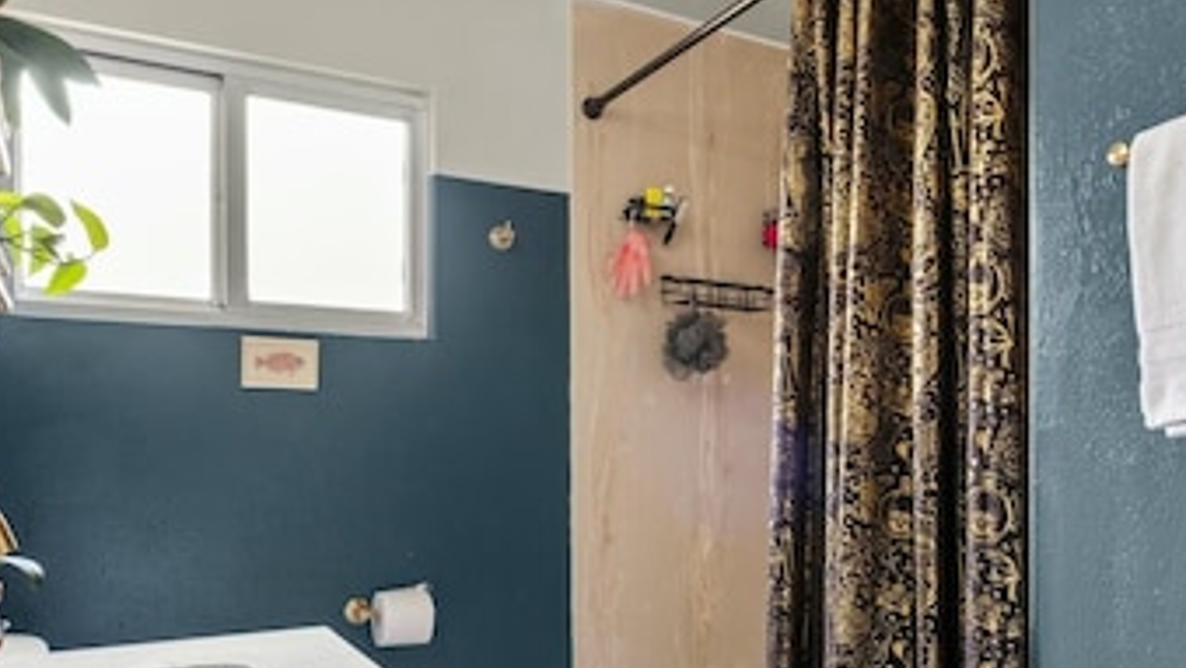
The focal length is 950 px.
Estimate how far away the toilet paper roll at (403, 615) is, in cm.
237.9
